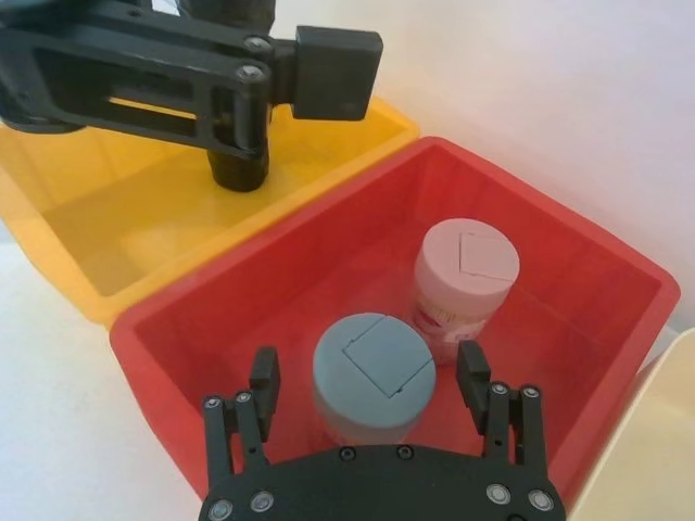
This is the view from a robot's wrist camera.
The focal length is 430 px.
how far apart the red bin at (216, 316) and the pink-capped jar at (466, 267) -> 5.2 in
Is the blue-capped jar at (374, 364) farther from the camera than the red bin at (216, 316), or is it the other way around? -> the red bin
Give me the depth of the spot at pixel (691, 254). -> 10.2 in
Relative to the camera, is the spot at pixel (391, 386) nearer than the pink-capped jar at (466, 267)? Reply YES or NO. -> YES
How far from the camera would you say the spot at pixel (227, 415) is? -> 5.7 in
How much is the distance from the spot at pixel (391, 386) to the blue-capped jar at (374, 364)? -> 0.4 in
